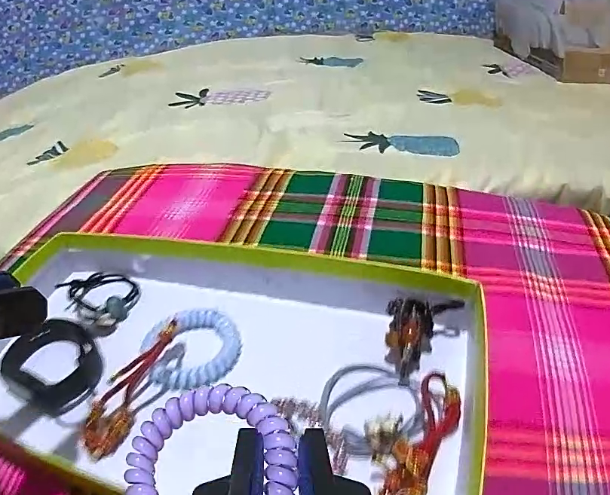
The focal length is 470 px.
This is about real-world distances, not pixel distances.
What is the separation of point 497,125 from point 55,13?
125.1 centimetres

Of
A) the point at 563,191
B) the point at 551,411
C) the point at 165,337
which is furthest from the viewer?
the point at 563,191

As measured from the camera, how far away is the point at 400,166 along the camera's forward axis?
59.0cm

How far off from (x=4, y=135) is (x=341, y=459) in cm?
105.2

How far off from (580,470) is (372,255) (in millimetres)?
190

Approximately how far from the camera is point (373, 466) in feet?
0.59

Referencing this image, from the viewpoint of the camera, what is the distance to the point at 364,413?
20.6 cm

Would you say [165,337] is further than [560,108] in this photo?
No

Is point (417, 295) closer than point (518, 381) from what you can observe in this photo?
No

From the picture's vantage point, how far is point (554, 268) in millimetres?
296

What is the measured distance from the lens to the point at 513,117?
79.5 centimetres

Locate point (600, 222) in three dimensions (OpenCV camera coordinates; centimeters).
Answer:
(25.2, -3.2, 34.0)

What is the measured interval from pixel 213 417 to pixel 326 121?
63.2cm

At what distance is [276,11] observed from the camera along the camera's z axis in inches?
50.91

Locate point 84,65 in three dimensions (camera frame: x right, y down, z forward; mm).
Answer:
(-667, -598, 1257)

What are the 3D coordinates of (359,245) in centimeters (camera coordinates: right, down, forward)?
(3.8, -0.1, 32.2)

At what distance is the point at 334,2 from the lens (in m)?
1.30

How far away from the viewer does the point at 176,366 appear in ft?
0.76

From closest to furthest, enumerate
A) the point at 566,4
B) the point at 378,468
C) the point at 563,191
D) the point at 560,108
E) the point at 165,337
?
1. the point at 378,468
2. the point at 165,337
3. the point at 563,191
4. the point at 560,108
5. the point at 566,4

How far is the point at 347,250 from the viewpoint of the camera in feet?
1.04

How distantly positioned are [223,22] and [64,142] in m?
0.73

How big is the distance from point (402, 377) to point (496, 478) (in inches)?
2.70
